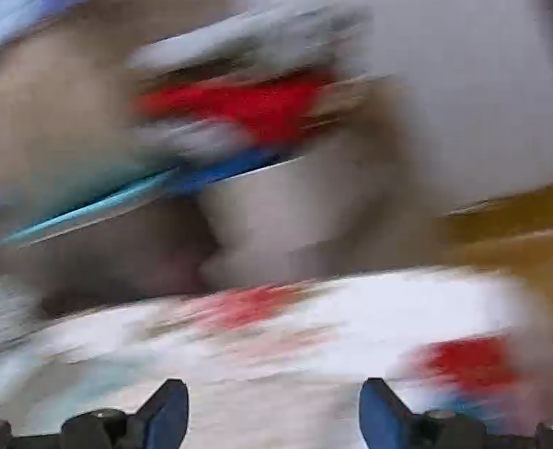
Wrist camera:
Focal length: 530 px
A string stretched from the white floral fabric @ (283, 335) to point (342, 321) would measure 5.6 cm.
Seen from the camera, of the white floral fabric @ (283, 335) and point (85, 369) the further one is point (85, 369).
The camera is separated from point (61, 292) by 81.4 cm.
